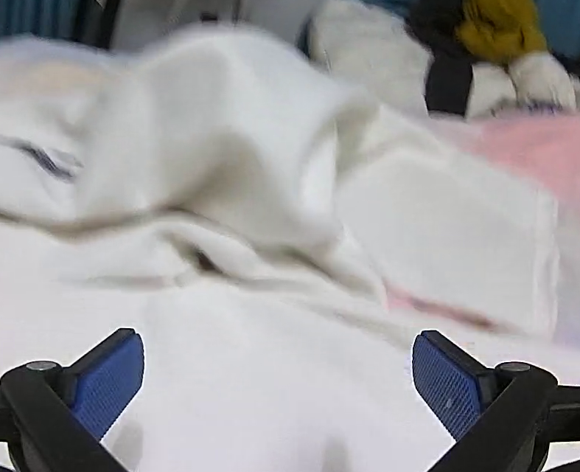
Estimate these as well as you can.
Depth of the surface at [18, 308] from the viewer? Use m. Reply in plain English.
About 0.259 m from the camera.
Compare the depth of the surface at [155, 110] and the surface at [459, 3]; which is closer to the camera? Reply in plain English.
The surface at [155, 110] is closest.
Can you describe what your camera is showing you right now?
I see crumpled white fabric over a pale surface, with a blurry heap of soft items behind it and my two gripper fingers at the lower edges.
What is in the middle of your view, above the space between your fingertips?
It is a rumpled piece of white cloth.
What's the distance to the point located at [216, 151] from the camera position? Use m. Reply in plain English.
About 0.293 m from the camera.
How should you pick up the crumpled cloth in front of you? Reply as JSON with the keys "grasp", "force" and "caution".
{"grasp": "pinch a raised fold between the fingertips", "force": "gentle but firm enough to stop slipping", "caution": "lift slowly and avoid catching the fabric underneath"}
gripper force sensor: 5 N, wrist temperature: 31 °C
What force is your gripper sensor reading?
5 N
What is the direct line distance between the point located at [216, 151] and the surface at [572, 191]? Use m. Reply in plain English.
Straight line: 0.422 m.
